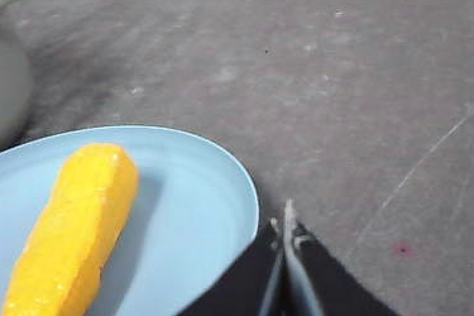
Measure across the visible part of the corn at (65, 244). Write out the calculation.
Real span ≈ 3.9 cm
Edges: (33, 229), (104, 263)
Span in the image = √((104 − 33)² + (263 − 229)²) = 79 px
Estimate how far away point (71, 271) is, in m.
0.25
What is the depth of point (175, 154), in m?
0.37
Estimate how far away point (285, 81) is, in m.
0.47
